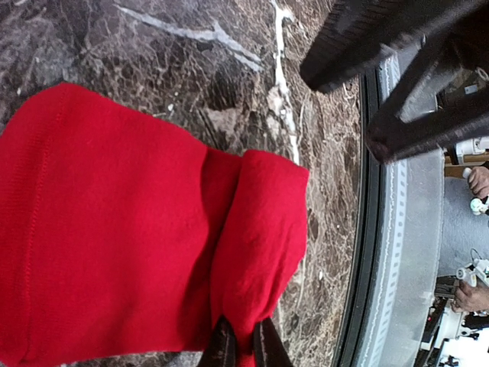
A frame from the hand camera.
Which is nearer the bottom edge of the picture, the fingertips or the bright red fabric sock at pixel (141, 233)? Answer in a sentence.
The fingertips are closer to the bottom edge than the bright red fabric sock at pixel (141, 233).
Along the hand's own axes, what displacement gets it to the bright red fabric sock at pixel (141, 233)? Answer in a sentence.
Using the gripper's own axes, the move from the fingertips to the bright red fabric sock at pixel (141, 233) is 0.031 meters left, 0.040 meters up and 0.001 meters forward.
